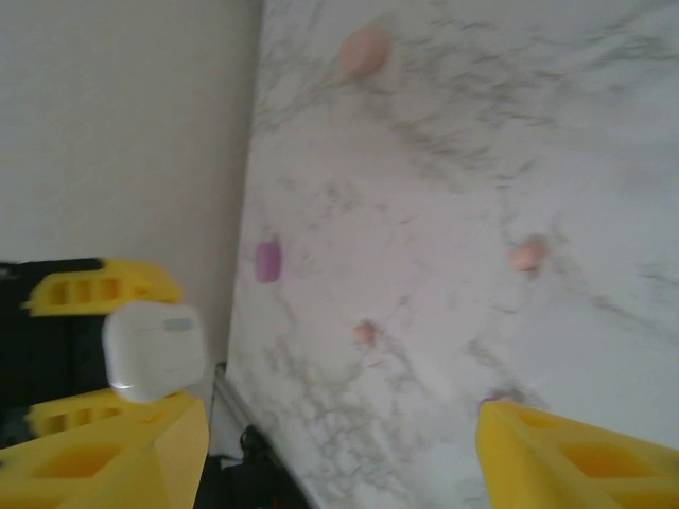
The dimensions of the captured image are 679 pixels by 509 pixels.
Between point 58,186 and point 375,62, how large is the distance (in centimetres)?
54.1

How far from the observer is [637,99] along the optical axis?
0.224 m

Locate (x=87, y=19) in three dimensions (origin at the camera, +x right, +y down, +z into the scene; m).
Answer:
(-0.391, -0.370, 0.643)

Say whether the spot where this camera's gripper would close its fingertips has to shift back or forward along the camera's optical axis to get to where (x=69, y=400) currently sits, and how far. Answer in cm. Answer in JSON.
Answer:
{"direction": "forward", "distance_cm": 9.8}

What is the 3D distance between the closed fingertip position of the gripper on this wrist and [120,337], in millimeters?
122

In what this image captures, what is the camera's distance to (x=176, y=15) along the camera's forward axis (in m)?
0.708

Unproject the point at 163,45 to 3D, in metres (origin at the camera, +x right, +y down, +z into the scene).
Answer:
(-0.299, -0.362, 0.706)

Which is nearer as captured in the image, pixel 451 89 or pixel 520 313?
pixel 520 313

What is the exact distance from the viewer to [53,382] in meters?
0.218

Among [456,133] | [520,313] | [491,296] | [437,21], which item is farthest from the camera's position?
[437,21]

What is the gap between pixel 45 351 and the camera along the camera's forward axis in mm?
216

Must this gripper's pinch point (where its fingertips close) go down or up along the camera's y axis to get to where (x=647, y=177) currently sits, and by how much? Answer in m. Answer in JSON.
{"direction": "up", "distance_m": 0.078}

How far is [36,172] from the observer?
63.8 centimetres

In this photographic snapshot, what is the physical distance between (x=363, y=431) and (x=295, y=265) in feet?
0.769

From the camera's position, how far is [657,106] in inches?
8.49

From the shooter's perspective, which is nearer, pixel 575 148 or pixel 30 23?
pixel 575 148

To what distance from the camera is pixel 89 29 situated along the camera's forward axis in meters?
0.646

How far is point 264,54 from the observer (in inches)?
27.74

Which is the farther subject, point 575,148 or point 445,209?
point 445,209

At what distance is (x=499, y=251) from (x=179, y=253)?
63.1 centimetres

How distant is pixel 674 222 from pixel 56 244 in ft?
2.534

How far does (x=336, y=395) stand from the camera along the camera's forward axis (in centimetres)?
46.5

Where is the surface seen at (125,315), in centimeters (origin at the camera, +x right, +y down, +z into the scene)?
(-9.1, 2.5, 17.7)

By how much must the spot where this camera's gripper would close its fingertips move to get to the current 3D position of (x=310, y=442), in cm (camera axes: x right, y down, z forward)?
(-3.6, 19.2, 41.9)

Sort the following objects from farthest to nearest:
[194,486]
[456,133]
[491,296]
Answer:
[456,133] > [491,296] > [194,486]

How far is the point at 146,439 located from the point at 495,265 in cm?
26.8

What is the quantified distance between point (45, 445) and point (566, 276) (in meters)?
0.262
